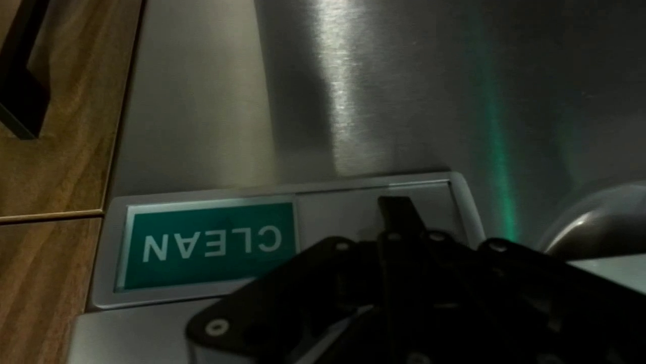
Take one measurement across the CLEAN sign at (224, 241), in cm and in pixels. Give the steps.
True span ≈ 7.8 cm
Opposite edges: (123, 249), (296, 237)
Span in the image = √((296 − 123)² + (249 − 237)²) = 173 px
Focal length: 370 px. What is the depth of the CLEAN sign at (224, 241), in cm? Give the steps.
Distance from the camera = focal length × true span / span in the image = 370 × 7.8 / 173 = 16.7 cm
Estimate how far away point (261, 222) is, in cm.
17.8
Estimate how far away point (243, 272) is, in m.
0.17
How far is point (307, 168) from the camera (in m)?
0.20
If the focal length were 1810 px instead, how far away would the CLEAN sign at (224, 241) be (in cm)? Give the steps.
Distance from the camera = focal length × true span / span in the image = 1810 × 7.8 / 173 = 81.6 cm
